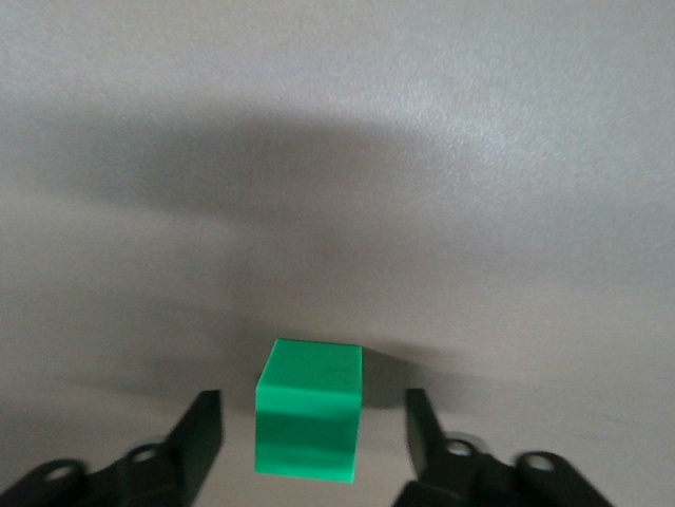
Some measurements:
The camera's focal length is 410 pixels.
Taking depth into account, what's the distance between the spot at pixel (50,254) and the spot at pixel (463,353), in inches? Just about 6.4 inches.
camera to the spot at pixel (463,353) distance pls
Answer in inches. The depth is 6.2 inches.
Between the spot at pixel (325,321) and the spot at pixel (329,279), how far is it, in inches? It's about 0.7 inches.
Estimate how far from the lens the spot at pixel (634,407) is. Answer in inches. Roughly 6.3 inches from the viewpoint.
